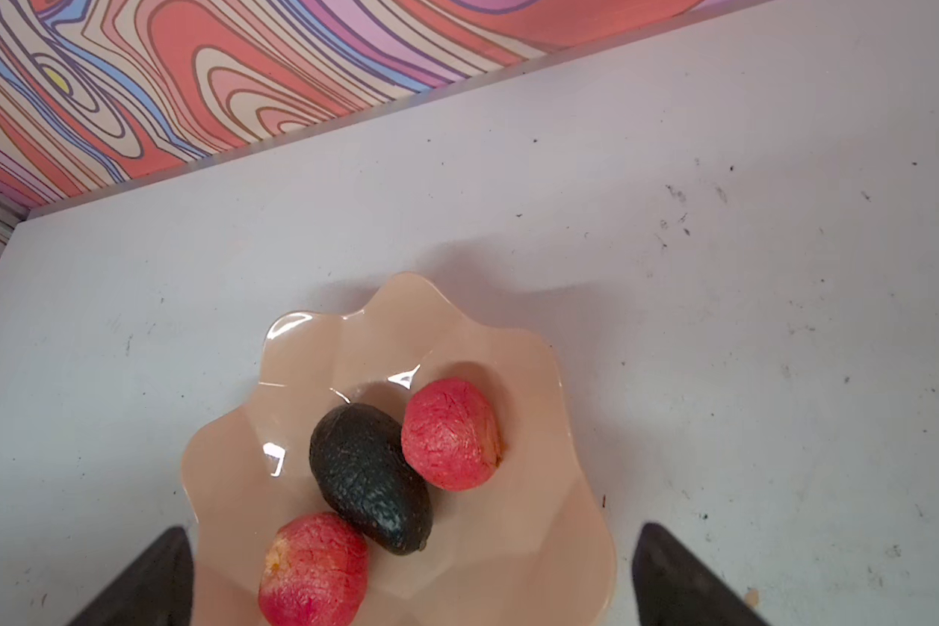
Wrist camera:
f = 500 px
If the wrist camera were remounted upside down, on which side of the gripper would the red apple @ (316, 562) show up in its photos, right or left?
right
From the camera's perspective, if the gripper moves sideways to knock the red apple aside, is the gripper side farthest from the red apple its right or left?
right
